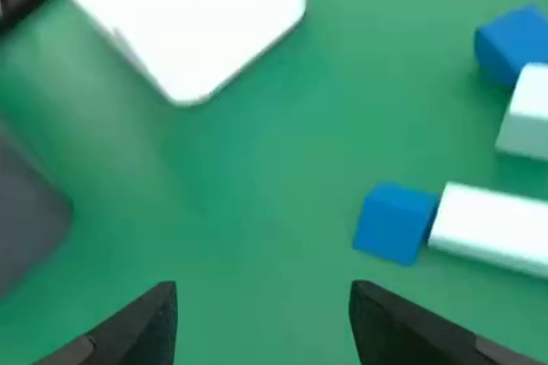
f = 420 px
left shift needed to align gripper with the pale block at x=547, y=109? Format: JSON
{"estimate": false}
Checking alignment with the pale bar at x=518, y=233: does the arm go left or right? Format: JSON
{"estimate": "right"}
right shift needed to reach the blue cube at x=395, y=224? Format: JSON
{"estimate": true}
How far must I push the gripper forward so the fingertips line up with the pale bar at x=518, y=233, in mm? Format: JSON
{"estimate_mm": 69}
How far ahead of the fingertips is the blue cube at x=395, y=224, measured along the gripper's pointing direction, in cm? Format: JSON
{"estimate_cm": 9.0}
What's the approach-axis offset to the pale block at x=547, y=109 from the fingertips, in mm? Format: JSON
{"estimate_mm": 94}
